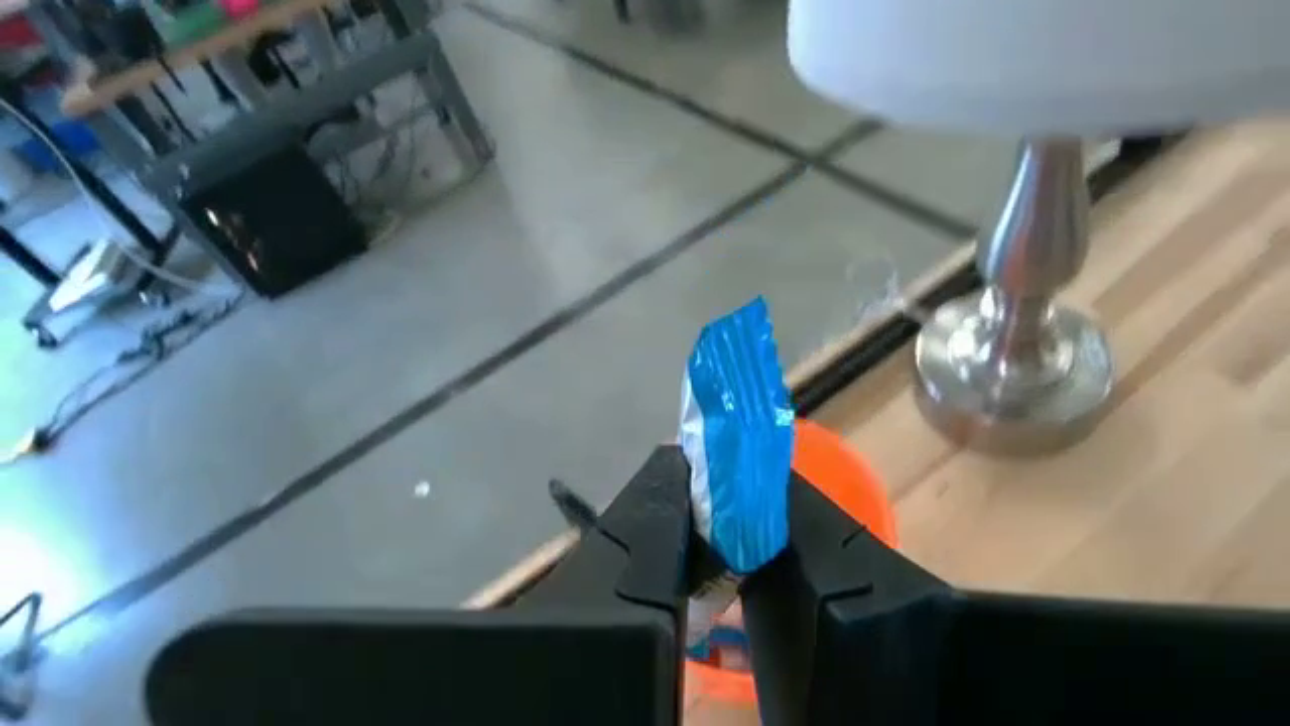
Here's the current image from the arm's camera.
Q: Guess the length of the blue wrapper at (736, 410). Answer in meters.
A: around 0.032 m
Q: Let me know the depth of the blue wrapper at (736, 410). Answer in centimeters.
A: around 8.0 cm
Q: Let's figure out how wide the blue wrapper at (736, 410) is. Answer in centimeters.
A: around 1.4 cm
